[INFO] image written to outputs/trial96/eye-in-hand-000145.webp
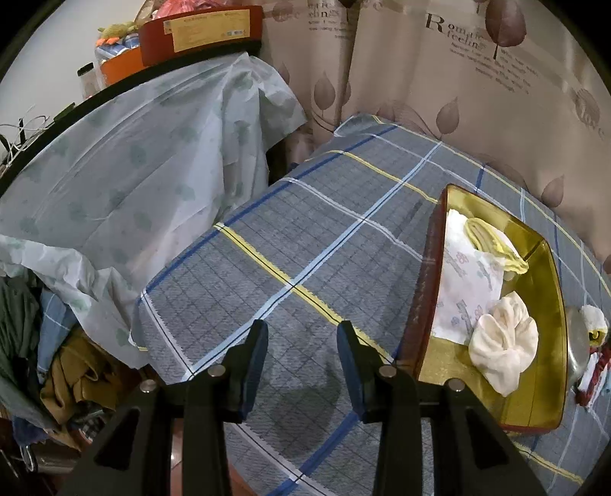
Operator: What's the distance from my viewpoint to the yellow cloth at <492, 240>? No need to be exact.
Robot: 180 millimeters
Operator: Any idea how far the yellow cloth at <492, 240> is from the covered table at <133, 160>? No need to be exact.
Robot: 690 millimeters
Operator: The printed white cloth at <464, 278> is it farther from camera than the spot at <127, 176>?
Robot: no
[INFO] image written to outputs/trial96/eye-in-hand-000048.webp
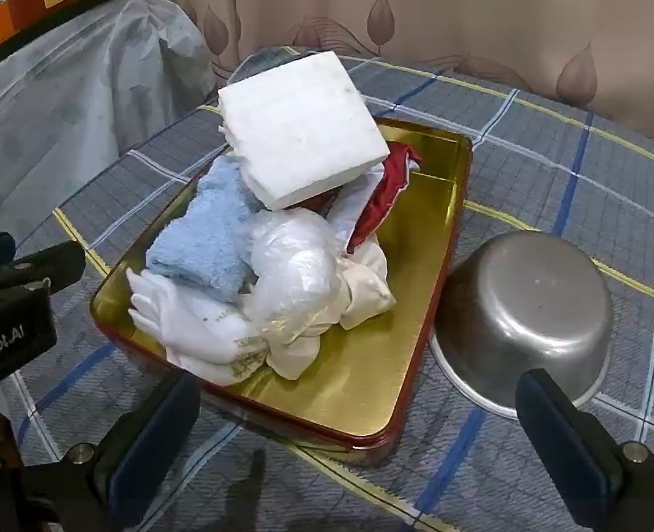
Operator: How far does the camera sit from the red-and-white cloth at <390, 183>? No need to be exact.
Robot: 224 millimeters
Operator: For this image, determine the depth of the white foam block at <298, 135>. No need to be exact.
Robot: 182 millimeters
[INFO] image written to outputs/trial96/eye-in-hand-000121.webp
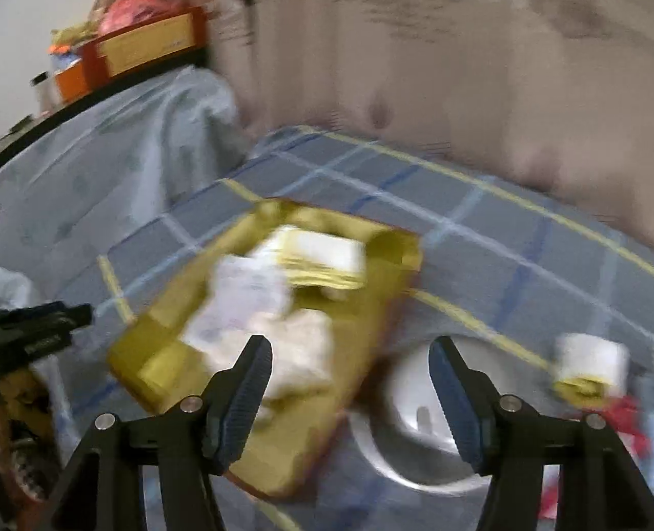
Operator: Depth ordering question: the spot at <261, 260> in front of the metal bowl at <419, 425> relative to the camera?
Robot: no
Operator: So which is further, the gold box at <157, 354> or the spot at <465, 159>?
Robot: the spot at <465, 159>
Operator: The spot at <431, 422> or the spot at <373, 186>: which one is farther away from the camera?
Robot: the spot at <373, 186>
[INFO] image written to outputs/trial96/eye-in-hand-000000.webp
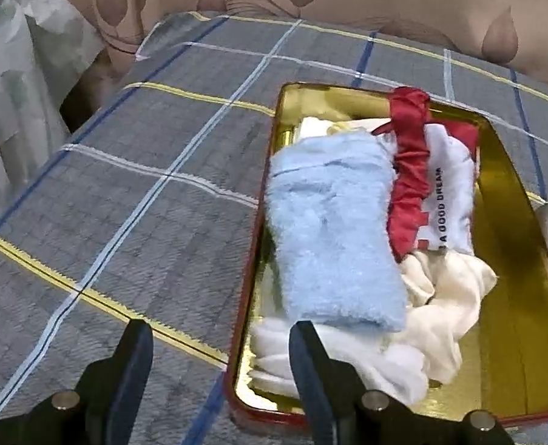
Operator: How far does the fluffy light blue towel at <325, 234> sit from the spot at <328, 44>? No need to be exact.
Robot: 346 millimeters
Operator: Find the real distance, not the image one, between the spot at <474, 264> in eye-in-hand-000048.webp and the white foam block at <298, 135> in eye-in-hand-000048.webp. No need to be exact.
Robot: 119 millimeters
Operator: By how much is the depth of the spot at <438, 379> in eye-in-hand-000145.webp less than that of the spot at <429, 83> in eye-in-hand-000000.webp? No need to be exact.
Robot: 237 millimeters
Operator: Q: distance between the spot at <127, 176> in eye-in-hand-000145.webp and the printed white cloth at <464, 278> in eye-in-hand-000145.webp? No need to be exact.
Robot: 671 millimeters
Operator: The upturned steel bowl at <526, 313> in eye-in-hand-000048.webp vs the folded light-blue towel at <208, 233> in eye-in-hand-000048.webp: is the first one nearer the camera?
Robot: yes
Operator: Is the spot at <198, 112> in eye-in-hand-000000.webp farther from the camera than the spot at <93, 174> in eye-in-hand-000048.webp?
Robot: no
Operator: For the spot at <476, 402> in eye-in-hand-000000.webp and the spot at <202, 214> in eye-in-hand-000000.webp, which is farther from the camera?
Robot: the spot at <202, 214> in eye-in-hand-000000.webp
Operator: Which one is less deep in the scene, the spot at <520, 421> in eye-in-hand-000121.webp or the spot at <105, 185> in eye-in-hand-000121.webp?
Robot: the spot at <520, 421> in eye-in-hand-000121.webp
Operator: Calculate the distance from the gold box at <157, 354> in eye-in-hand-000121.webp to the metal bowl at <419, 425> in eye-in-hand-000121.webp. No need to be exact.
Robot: 224 millimeters
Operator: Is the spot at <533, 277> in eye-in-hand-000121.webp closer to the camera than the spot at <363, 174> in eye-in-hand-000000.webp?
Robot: no
